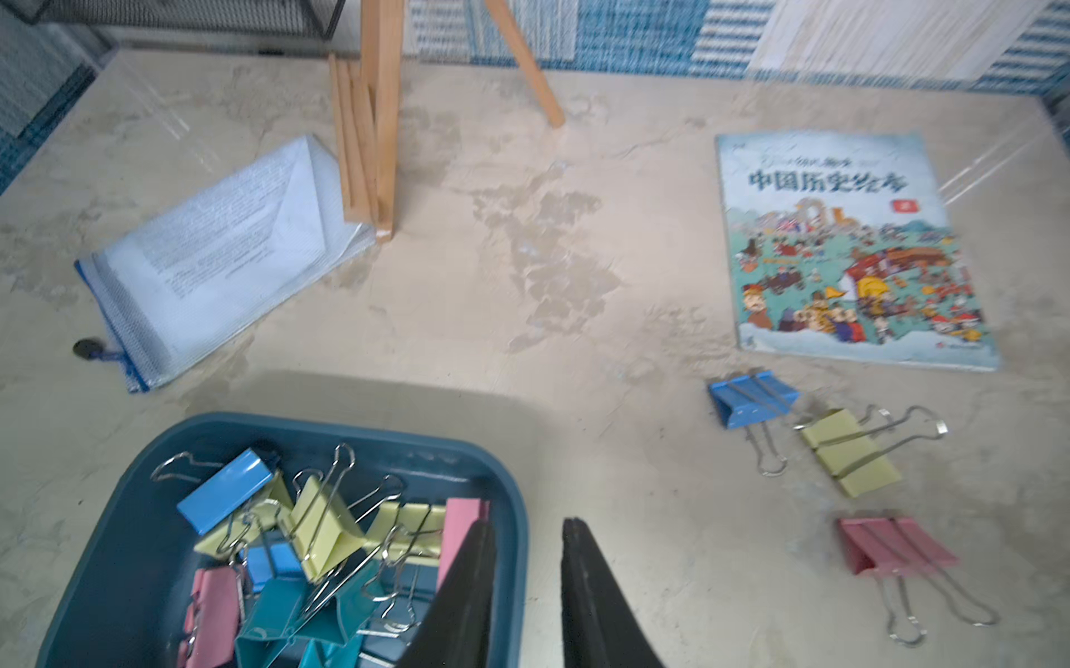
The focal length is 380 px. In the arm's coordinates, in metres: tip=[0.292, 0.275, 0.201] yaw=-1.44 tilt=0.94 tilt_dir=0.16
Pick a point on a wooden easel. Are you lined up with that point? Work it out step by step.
Wooden easel: pixel (379, 115)
Where the gripper would land if lowered straight down: (537, 540)
Offset right in the picture ≈ -0.118 m
Offset up in the picture ≈ 0.265 m
Picture right, in the arm's axes = (cos(yaw), sin(yaw)) = (cos(-1.44), sin(-1.44)) = (0.130, -0.991)
Picture up, in the arm's axes = (-sin(yaw), cos(yaw)) = (0.991, 0.130)
Move = offset right × picture right + offset up × picture up = -0.118 × (0.130, -0.991) + 0.265 × (0.991, 0.130) = (0.247, 0.151) m
Target = tip + move = (0.292, 0.275) + (0.247, 0.151) = (0.539, 0.426) m
Length of the move = √(0.247² + 0.151²) = 0.289 m
Lined up (within 0.02 m)? 0.289 ≥ 0.02, so no
